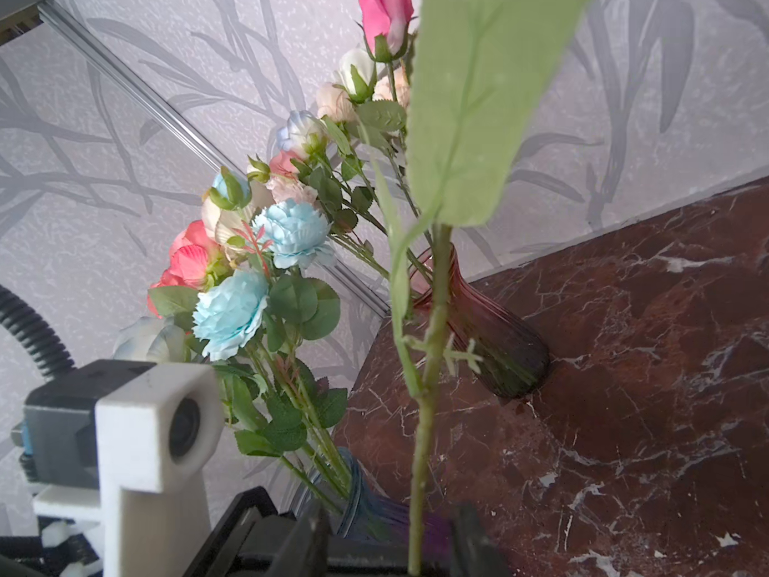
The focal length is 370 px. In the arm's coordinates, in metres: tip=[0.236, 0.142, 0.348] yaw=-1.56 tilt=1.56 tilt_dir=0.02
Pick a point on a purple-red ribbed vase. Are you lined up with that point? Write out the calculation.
Purple-red ribbed vase: pixel (492, 340)
Spot straight below the gripper: below the image
Offset right in the image ≈ -0.019 m
Offset up in the image ≈ 0.347 m
Image right, in the arm's axes = (cos(yaw), sin(yaw)) = (cos(-1.56), sin(-1.56)) = (0.011, -1.000)
Image up, in the arm's axes = (-sin(yaw), cos(yaw)) = (1.000, 0.011)
Move = offset right × image right + offset up × image up = -0.019 × (0.011, -1.000) + 0.347 × (1.000, 0.011) = (0.347, 0.023) m
Goal = tip + move = (0.236, 0.142) + (0.347, 0.023) = (0.583, 0.165) m
Length of the move = √(0.347² + 0.023²) = 0.348 m
Lined up (within 0.02 m)? 0.348 ≥ 0.02, so no
